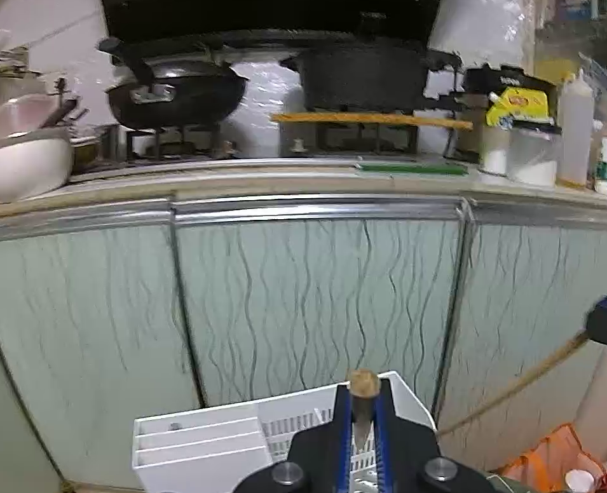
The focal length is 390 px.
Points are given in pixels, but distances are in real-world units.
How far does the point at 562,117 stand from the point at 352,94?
0.432 m

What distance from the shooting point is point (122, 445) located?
2.282 feet

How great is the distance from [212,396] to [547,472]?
705 mm

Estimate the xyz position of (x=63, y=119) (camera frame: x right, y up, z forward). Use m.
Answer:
(-0.422, 0.233, 0.567)

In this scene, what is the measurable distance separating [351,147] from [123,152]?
0.597 m

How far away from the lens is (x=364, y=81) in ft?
2.389

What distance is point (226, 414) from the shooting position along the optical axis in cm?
29.4

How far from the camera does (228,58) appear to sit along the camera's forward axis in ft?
3.337

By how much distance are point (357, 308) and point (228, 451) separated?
400 millimetres

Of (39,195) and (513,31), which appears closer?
(39,195)

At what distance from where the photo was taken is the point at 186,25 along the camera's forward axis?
0.909 metres

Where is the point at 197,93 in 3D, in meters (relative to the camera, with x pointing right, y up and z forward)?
(-0.211, 0.303, 0.709)

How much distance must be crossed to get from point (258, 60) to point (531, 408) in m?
1.139

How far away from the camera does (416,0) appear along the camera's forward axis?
84.5cm

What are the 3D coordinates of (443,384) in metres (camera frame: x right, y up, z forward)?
(0.261, -0.257, 0.665)

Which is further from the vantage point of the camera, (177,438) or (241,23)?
(241,23)

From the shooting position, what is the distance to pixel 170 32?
3.015ft

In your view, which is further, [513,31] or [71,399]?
[513,31]

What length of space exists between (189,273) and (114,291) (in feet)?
0.454

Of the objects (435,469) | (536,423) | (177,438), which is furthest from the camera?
(536,423)

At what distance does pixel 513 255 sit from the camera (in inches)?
23.22

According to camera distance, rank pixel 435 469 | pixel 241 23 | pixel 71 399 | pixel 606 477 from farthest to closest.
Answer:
pixel 241 23
pixel 71 399
pixel 606 477
pixel 435 469

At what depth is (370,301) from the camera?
619 mm
